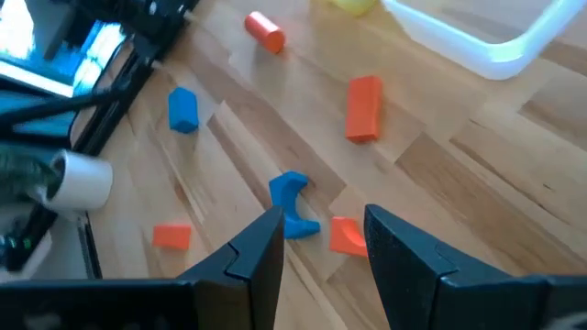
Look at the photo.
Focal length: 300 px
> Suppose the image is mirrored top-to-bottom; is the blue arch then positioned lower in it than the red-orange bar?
No
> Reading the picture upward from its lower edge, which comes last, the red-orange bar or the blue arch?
The red-orange bar
